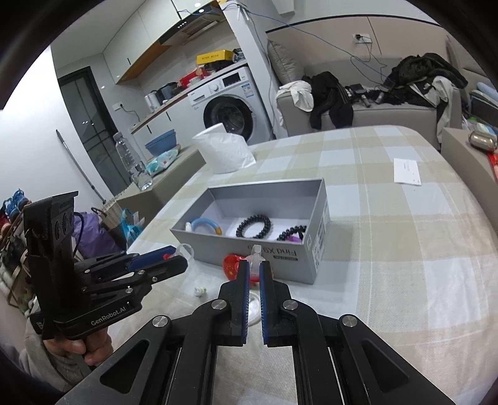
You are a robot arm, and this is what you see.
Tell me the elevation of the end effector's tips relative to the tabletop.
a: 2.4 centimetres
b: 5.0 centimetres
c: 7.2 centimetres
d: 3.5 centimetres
c
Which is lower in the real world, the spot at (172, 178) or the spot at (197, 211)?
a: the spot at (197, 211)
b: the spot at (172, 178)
b
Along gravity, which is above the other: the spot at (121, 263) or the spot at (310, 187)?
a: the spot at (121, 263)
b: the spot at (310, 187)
a
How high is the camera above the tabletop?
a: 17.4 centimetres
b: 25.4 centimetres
a
